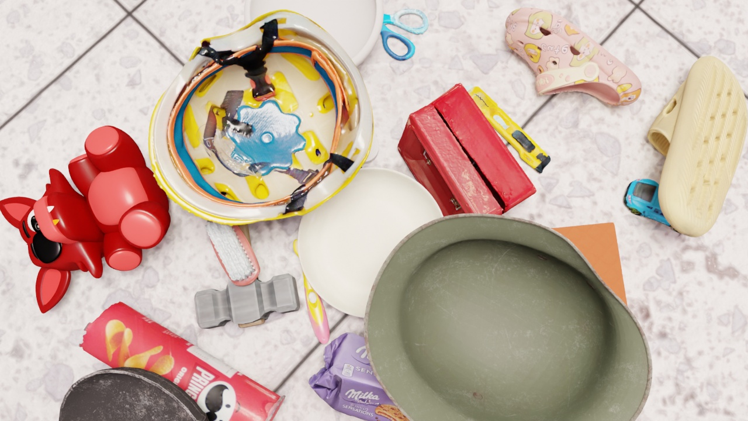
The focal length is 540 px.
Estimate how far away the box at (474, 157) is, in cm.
64.5
